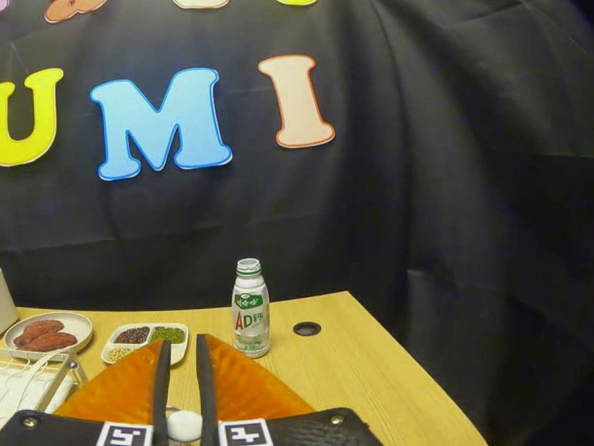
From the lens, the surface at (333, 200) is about 33.6 inches away.
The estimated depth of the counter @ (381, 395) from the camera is 15.2 inches.
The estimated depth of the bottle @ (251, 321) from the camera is 19.0 inches.
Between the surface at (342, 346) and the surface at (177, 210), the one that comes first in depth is the surface at (342, 346).
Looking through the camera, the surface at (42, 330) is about 18.4 inches away.
